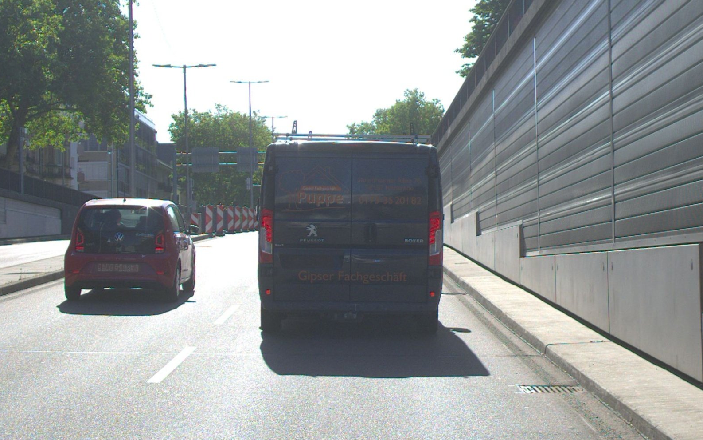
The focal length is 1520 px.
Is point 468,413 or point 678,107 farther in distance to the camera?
point 678,107

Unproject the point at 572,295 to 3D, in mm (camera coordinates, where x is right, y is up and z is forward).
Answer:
(2687, -908, 18392)

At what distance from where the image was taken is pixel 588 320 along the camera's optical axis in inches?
692

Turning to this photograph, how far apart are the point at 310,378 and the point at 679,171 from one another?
3.58 m

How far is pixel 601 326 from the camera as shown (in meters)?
16.7

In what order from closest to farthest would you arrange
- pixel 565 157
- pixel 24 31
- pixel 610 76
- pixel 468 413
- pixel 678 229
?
pixel 468 413 → pixel 678 229 → pixel 610 76 → pixel 565 157 → pixel 24 31

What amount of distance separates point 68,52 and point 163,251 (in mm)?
55328

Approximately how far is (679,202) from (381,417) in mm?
3231

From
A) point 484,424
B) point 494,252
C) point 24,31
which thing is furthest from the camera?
point 24,31

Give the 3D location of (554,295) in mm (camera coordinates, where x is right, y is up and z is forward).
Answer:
(2718, -1003, 20261)

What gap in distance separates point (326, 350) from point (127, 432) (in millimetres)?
5508

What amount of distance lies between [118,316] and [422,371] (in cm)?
655

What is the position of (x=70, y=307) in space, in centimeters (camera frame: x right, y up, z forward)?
(-385, -118, 2084)

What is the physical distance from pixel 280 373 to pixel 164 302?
8.54m

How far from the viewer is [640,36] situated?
13.9 meters

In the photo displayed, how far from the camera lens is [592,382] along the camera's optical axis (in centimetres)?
1249

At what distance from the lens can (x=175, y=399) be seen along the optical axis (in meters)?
11.6

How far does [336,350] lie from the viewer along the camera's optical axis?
15.6 m

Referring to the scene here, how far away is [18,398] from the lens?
11657mm

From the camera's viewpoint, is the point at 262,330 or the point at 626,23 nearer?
the point at 626,23

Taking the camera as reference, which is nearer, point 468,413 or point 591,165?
point 468,413

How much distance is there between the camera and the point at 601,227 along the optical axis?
16398 millimetres

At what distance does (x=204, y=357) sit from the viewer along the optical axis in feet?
48.6
